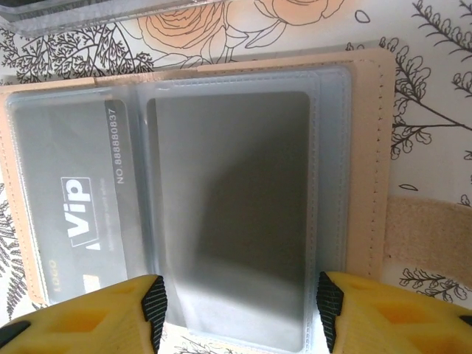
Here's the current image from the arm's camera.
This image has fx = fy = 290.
<question>Relative to my gripper, is the dark Vip card at x=74, y=145 on the left or the right? Tell me briefly.</question>
<answer>Should be left.</answer>
<question>From the wrist camera's point of view, how high or low is the dark Vip card at x=74, y=145 relative to the gripper's aim? Tell me briefly.</question>
<answer>Looks like 1.4 inches up.</answer>
